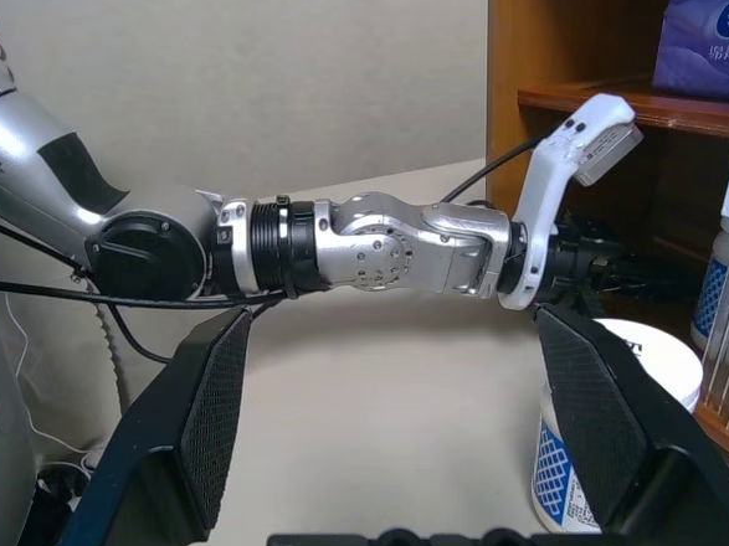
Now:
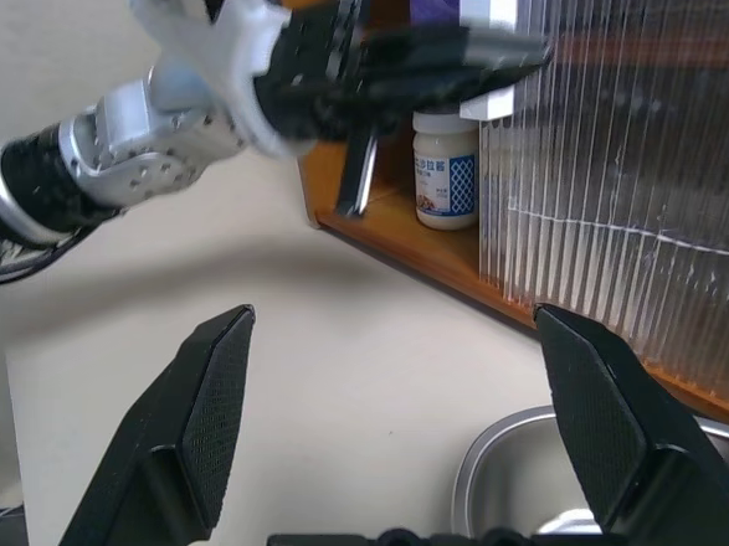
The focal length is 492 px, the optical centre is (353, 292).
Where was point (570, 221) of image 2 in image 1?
out of view
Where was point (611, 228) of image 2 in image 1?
out of view
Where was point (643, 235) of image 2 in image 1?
out of view
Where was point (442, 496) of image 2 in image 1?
out of view
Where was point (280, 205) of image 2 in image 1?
hidden
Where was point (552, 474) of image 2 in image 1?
out of view
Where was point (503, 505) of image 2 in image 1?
out of view
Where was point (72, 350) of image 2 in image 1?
hidden
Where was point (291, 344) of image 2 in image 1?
[451, 418]
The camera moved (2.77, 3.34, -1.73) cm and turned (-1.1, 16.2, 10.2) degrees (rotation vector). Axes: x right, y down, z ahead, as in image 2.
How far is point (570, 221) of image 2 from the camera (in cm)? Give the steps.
Same point in image 1: out of view, so can't triangulate
Estimated depth: about 25.1 cm
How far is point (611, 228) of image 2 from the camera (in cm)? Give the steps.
Same point in image 1: out of view, so can't triangulate
Estimated depth: about 23.5 cm
